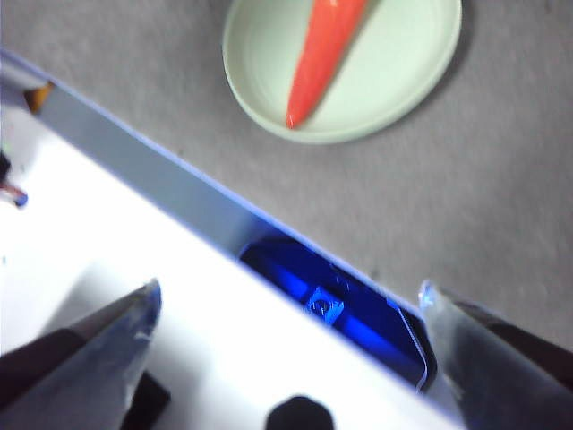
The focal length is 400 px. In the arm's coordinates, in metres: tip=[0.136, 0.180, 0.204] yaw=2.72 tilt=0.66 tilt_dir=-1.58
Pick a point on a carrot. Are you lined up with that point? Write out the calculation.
Carrot: at (335, 18)
Going straight down, the gripper lands at: (365, 300)
Gap right in the image ≈ -0.014 m
Gap up in the image ≈ 0.230 m
Image right, in the arm's axes = (cos(yaw), sin(yaw)) = (cos(2.72), sin(2.72)) = (-0.912, 0.409)
Image up, in the arm's axes = (-sin(yaw), cos(yaw)) = (-0.409, -0.912)
Move = gap right · image right + gap up · image up = -0.014 · (-0.912, 0.409) + 0.230 · (-0.409, -0.912) = (-0.081, -0.215) m
New position = tip + move = (0.136, 0.180) + (-0.081, -0.215) = (0.055, -0.035) m
Length of the move = √((-0.081)² + (-0.215)²) = 0.230 m
Lined up (within 0.02 m)? 0.230 ≥ 0.02, so no
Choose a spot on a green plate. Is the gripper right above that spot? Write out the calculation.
Green plate: at (400, 51)
Going straight down, the gripper lands at: (365, 300)
Gap right in the image ≈ 0.037 m
Gap up in the image ≈ 0.204 m
Image right, in the arm's axes = (cos(yaw), sin(yaw)) = (cos(2.72), sin(2.72)) = (-0.912, 0.409)
Image up, in the arm's axes = (-sin(yaw), cos(yaw)) = (-0.409, -0.912)
Move = gap right · image right + gap up · image up = 0.037 · (-0.912, 0.409) + 0.204 · (-0.409, -0.912) = (-0.117, -0.171) m
New position = tip + move = (0.136, 0.180) + (-0.117, -0.171) = (0.019, 0.009) m
Length of the move = √((-0.117)² + (-0.171)²) = 0.207 m
Lined up (within 0.02 m)? 0.207 ≥ 0.02, so no
